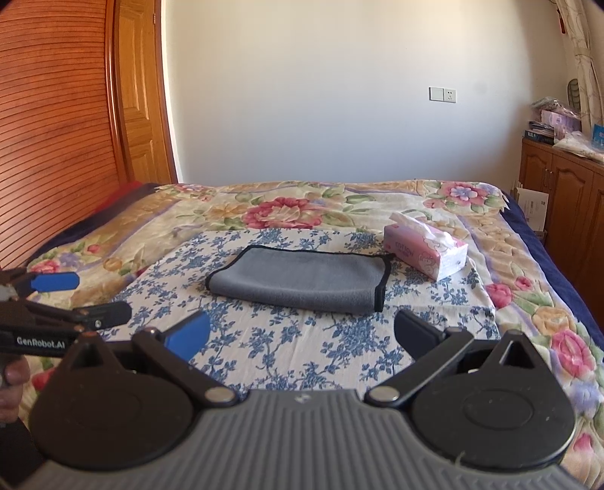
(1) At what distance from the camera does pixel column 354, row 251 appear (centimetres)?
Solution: 57.9 cm.
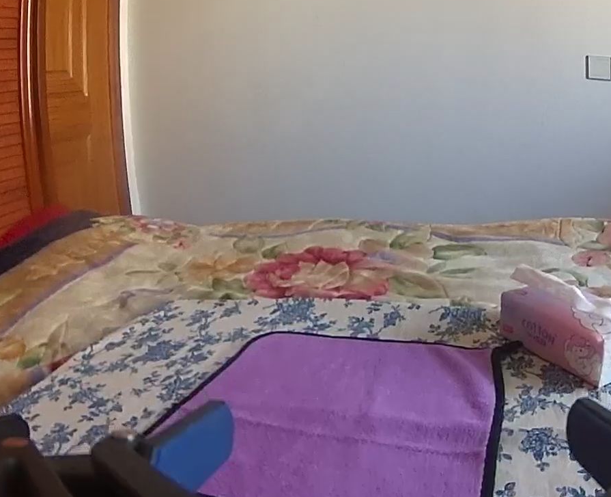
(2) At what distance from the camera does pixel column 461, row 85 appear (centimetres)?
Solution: 160.2 cm.
